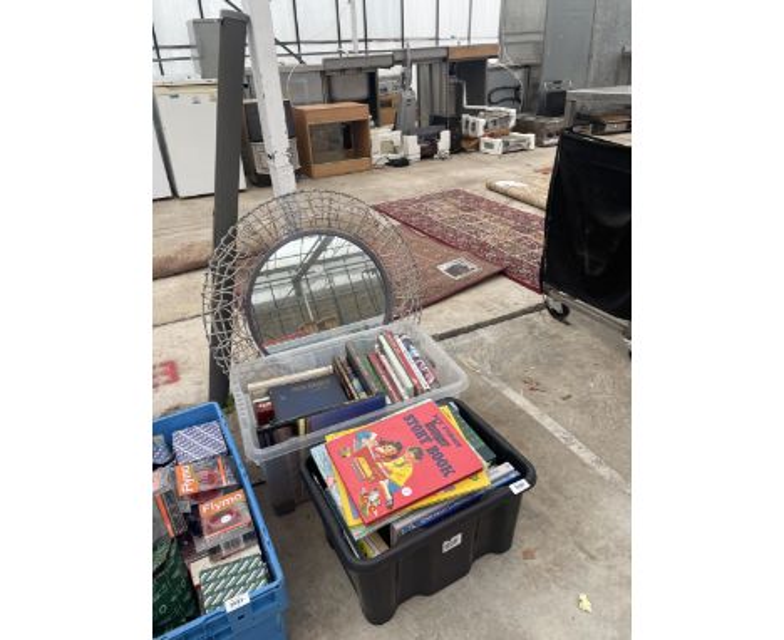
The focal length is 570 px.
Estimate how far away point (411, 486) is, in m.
1.114
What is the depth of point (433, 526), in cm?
111.3
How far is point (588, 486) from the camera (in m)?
1.469
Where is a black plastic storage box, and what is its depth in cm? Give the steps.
Pixel: (433, 541)
Edge pixels: (350, 578), (535, 480)
Size in pixels = sqrt((535 - 350)^2 + (578 - 480)^2) = 209 px
Actual size ≈ 42.8 cm
Depth = focal length * actual size / size in pixels = 570 * 42.8 / 209 = 116.7 cm
